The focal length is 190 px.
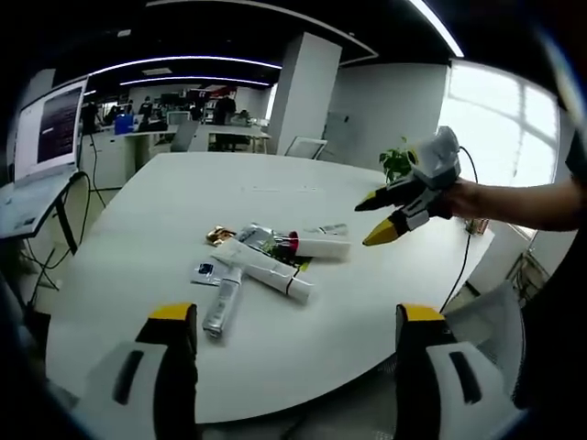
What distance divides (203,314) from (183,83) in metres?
7.118

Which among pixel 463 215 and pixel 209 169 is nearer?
pixel 463 215

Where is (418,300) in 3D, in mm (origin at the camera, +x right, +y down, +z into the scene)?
(250, 166, 316)

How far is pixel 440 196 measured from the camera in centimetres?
21.3

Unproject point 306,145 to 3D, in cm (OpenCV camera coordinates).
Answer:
(7.2, -56.0, 138.4)

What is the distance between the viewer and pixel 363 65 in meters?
2.690

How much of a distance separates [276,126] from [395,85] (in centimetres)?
209.9

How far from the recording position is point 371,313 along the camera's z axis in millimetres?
279

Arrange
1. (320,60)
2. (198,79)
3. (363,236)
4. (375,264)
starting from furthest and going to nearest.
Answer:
(198,79), (320,60), (363,236), (375,264)

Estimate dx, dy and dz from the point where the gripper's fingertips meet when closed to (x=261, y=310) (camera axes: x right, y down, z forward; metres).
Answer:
(-0.048, 0.080, 0.129)

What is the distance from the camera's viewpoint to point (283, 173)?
2.842 ft

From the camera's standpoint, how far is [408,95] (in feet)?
6.908

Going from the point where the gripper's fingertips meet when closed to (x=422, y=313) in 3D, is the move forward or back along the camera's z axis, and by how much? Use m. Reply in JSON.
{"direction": "back", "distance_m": 0.040}

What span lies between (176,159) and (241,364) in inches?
38.48

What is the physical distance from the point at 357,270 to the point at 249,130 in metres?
2.980

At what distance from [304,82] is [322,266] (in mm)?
2999

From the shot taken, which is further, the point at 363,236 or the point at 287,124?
the point at 287,124

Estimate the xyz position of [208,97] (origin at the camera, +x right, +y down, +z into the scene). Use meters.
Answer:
(-2.303, -3.172, 3.917)

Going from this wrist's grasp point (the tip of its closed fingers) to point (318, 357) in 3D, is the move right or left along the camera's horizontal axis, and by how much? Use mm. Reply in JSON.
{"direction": "right", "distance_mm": 30}

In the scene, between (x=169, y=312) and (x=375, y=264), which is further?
(x=375, y=264)

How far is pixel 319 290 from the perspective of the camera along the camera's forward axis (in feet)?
1.018

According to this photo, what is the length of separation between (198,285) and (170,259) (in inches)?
3.26

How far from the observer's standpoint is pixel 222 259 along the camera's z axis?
317 millimetres

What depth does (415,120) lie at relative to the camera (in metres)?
2.120

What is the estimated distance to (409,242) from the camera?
532 millimetres

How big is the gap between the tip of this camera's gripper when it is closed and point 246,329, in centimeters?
14.9

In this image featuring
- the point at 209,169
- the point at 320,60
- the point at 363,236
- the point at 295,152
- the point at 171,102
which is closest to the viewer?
the point at 363,236
